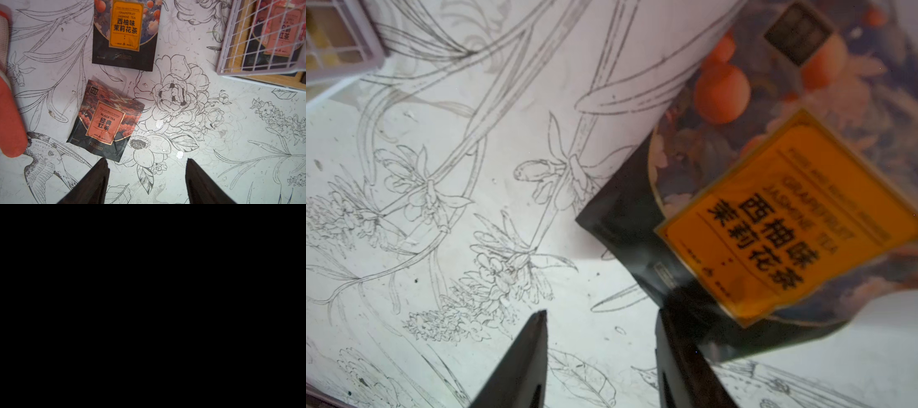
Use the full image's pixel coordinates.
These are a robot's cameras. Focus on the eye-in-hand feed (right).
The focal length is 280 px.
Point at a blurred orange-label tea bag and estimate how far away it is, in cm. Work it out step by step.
Location: (792, 206)
Edges: (687, 80), (908, 289)
Span in pixels = √((908 − 687)² + (289 − 80)²) = 304 px
Actual span ≈ 7.4 cm
Depth = focal length × actual span / span in pixels = 280 × 7.4 / 304 = 6.8 cm
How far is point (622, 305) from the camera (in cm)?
11.2
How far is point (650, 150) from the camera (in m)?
0.079
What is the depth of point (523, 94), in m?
0.088
